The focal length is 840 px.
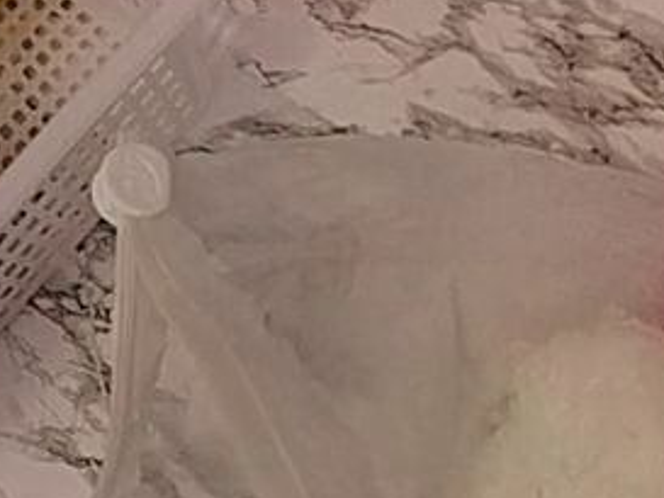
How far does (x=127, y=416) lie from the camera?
33.1 centimetres

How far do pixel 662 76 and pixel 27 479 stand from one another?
32.1 cm

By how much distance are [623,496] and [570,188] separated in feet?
0.402

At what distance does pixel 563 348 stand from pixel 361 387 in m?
0.078

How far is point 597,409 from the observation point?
0.278 meters

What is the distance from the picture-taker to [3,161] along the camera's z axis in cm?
38.8

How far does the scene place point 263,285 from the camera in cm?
33.4

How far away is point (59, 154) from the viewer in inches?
10.17

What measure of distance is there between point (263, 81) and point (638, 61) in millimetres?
163

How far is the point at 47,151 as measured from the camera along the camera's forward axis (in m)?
0.259

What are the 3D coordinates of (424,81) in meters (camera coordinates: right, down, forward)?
(0.039, -0.072, 0.355)

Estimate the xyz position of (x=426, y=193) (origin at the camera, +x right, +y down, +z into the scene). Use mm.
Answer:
(38, -22, 334)

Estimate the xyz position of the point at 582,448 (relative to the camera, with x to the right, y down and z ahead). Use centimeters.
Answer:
(8.6, 6.8, 27.4)

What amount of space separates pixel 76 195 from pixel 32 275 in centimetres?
4.3

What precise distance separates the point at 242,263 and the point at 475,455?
12.0cm

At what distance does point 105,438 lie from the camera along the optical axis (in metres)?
0.334

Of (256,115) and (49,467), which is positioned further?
(256,115)

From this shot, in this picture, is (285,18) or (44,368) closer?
(44,368)

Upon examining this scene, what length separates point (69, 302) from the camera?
0.358 metres

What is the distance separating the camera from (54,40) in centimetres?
40.7
